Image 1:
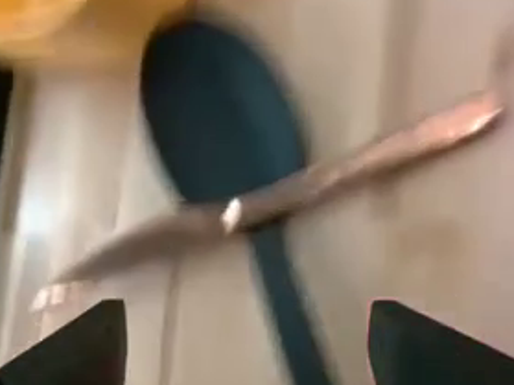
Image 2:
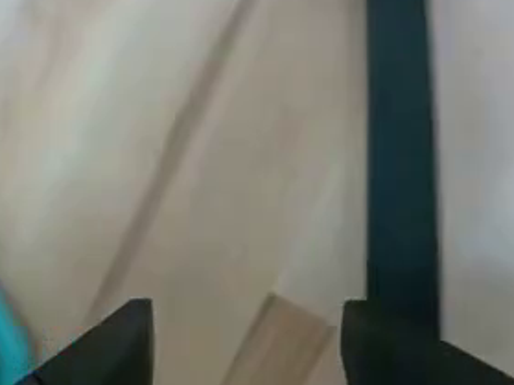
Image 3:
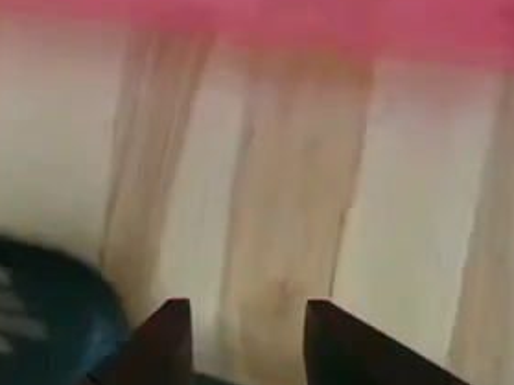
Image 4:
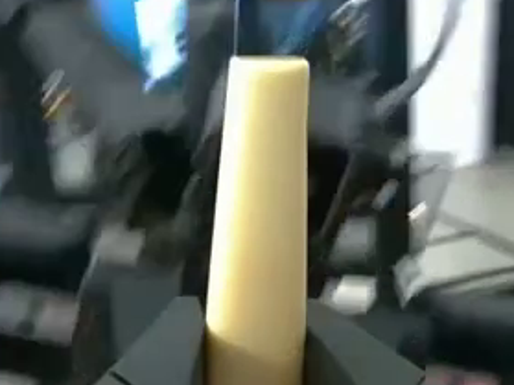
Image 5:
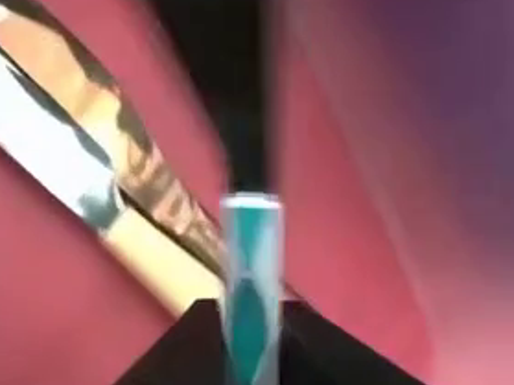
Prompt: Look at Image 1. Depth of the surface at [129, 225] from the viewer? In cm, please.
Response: Around 29.3 cm

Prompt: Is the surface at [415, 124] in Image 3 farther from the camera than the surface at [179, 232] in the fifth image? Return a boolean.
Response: True

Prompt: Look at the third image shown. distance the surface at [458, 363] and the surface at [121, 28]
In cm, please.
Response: Around 16.7 cm

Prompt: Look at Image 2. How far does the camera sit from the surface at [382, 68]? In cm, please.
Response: Around 17.2 cm

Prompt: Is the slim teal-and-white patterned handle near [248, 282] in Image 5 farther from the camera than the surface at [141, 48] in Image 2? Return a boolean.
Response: False

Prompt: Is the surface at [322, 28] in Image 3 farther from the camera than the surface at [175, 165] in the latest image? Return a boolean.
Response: True

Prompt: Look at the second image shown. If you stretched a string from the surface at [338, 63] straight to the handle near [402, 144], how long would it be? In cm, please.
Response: Around 3.0 cm

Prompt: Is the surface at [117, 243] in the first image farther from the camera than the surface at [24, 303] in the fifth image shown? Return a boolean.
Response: True

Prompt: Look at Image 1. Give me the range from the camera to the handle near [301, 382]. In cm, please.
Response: Around 22.4 cm

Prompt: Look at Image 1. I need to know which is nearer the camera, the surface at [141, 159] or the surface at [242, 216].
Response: The surface at [242, 216]

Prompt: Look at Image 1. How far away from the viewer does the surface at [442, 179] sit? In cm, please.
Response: Around 23.8 cm

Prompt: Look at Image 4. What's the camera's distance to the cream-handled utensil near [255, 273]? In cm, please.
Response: Around 9.0 cm

